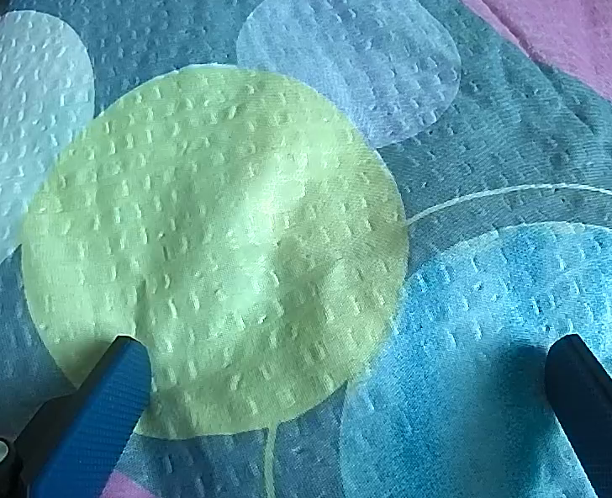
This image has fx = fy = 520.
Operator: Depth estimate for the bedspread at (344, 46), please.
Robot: Around 15.8 cm
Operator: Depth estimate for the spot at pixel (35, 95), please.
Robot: Around 14.3 cm
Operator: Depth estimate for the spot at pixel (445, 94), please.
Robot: Around 15.0 cm
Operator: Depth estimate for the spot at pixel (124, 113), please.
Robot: Around 14.0 cm
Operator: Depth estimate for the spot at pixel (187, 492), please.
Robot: Around 8.9 cm
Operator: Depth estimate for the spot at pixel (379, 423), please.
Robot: Around 9.8 cm
